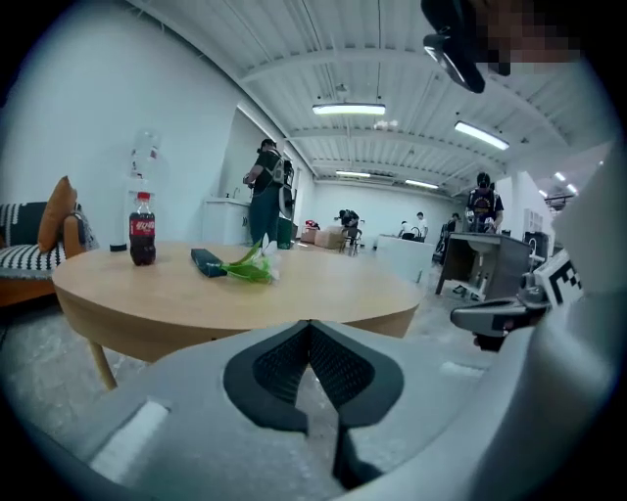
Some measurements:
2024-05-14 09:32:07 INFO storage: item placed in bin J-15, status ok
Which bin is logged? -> Bin J-15
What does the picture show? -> A gripper faces a wooden table holding a cola bottle, a dark object and a white flower, in a large white room with people in the background.
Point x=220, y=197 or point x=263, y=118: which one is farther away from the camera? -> point x=263, y=118
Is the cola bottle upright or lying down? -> The cola bottle is standing upright.
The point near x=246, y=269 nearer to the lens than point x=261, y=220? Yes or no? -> Yes.
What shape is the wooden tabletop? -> Round
